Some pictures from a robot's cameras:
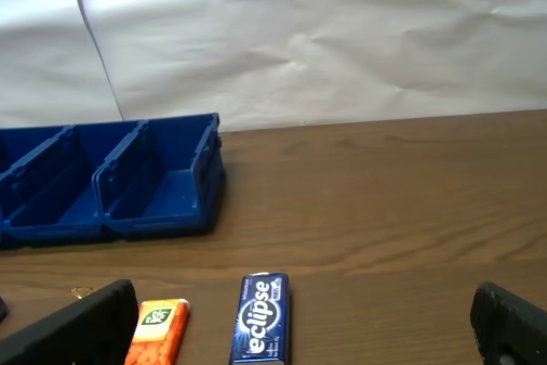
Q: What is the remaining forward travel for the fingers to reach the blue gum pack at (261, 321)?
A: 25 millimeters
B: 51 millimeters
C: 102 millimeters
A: C: 102 millimeters
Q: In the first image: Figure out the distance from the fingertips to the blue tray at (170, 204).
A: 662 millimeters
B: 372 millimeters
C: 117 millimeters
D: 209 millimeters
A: B: 372 millimeters
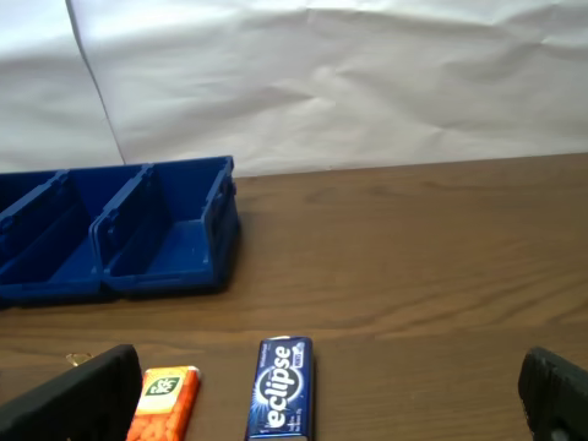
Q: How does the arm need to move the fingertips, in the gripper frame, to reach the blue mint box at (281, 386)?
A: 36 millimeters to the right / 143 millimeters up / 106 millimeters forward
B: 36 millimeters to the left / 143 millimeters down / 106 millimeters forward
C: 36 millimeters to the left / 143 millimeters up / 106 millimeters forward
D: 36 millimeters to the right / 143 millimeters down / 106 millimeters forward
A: B: 36 millimeters to the left / 143 millimeters down / 106 millimeters forward
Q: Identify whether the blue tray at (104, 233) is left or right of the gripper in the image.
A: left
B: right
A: A: left
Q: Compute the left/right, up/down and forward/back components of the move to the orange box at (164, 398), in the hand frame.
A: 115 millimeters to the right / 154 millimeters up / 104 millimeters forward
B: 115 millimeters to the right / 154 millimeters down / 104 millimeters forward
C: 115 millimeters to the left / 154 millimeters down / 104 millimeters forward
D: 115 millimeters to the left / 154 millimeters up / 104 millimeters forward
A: C: 115 millimeters to the left / 154 millimeters down / 104 millimeters forward
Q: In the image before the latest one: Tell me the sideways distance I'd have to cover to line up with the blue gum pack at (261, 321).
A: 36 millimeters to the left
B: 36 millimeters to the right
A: A: 36 millimeters to the left
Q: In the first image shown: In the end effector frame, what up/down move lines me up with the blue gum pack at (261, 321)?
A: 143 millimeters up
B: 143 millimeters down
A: B: 143 millimeters down
